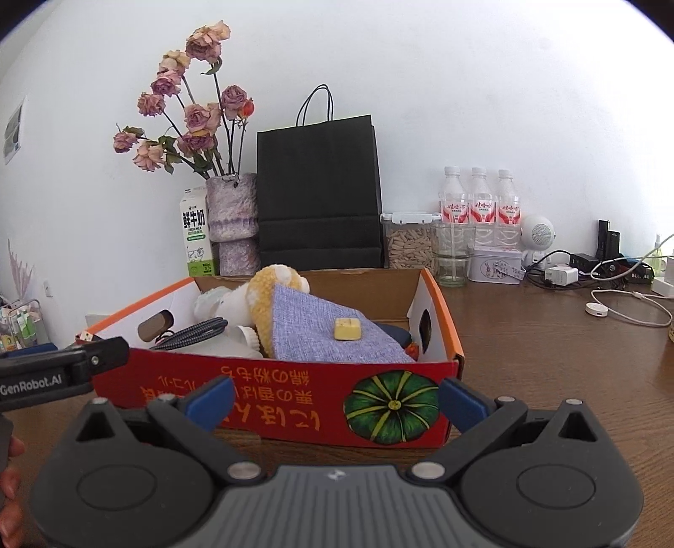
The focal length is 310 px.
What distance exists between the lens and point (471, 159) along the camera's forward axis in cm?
59.5

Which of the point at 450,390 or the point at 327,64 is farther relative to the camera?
the point at 327,64

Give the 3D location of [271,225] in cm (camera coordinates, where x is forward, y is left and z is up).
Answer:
(62.7, 13.9, 16.4)

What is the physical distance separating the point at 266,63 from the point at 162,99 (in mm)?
273

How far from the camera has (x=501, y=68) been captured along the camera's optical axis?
497 mm

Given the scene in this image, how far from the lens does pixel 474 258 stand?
1.786 ft

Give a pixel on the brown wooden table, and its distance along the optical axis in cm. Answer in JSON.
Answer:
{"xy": [547, 358], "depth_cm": 27.6}

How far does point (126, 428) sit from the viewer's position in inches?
2.46

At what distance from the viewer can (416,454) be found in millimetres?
187

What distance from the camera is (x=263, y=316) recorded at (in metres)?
0.292

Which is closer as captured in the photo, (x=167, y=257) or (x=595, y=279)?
(x=595, y=279)

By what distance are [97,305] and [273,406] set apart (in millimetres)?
1232

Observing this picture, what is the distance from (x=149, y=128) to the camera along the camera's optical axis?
715 millimetres

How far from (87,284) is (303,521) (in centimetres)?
138.5

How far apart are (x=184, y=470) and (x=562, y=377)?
1.024 ft

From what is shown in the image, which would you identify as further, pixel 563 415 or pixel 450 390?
pixel 450 390

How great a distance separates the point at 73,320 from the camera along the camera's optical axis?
108.1 cm

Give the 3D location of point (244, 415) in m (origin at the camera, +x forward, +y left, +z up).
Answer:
(0.201, 0.065, -0.077)
